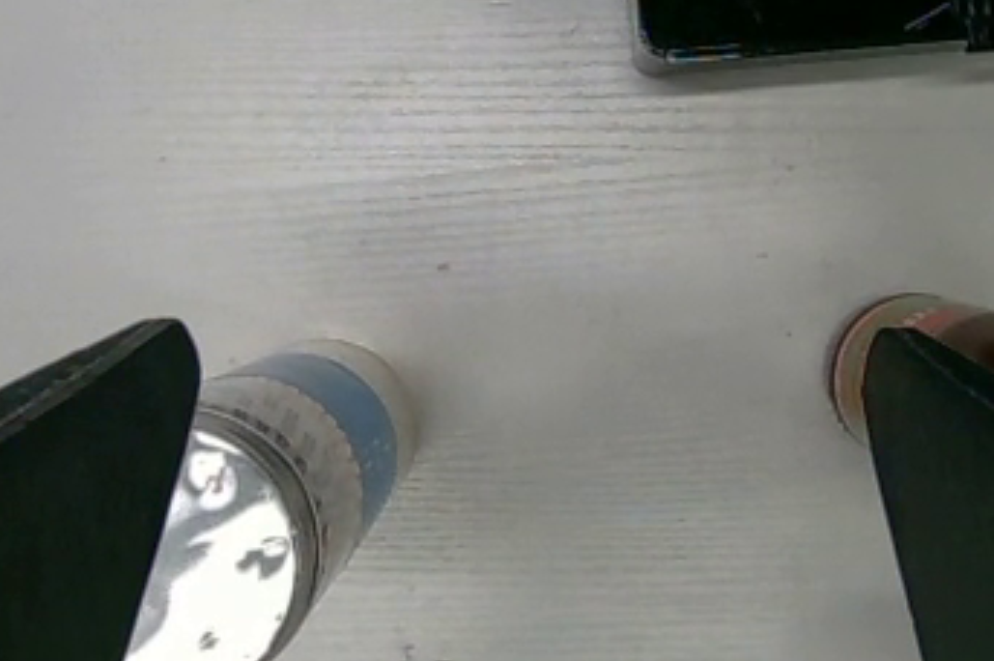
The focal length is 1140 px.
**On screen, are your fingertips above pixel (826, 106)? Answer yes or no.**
No.

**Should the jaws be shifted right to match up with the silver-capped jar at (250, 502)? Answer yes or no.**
No.

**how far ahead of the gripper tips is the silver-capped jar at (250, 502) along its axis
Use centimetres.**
1.5 cm.

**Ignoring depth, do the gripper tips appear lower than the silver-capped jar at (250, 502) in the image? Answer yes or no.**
No.

